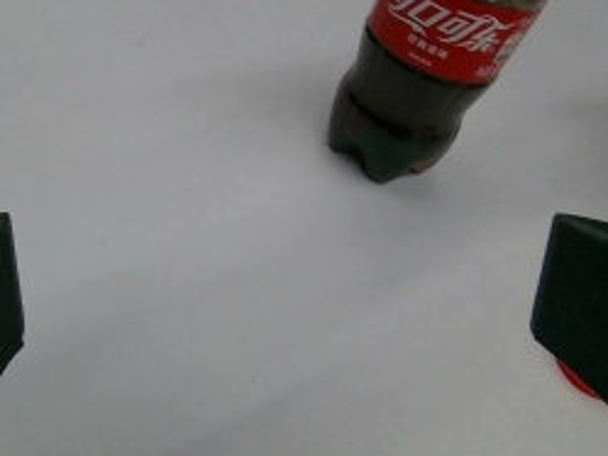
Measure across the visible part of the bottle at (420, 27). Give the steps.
Actual size ≈ 5.7 cm
Edges: (379, 0), (495, 77)
Size in the image = √((495 − 379)² + (77 − 0)²) = 139 px
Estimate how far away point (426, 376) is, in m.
0.20
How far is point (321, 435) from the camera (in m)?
0.17
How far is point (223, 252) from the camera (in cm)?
21.2
